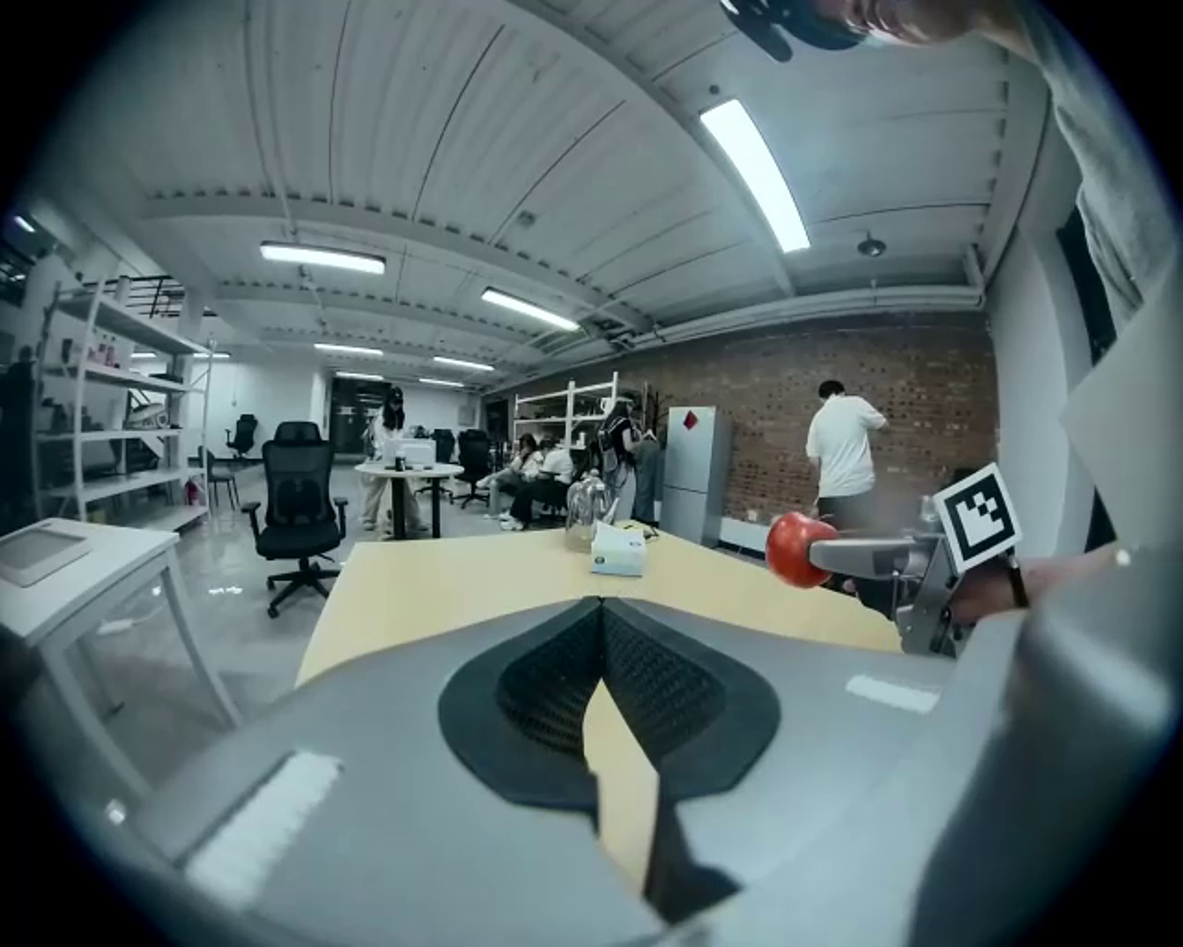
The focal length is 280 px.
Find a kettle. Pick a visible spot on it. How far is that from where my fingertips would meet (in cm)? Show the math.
Where the fingertips would meet: pixel (618, 596), depth ≈ 11.0 cm
Kettle: pixel (588, 504), depth ≈ 79.9 cm
Ahead = object depth - fingertip depth = 79.9 - 11.0 = 68.9 cm
Right of the fingertips ≈ -3.9 cm
Down from the fingertips ≈ 5.1 cm
Straight-line distance = sqrt(ahead^2 + right^2 + down^2) = sqrt(68.9^2 + (-3.9)^2 + 5.1^2) = 69.2 cm
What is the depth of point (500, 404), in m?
4.722
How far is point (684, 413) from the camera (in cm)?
267.9
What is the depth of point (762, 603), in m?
0.516
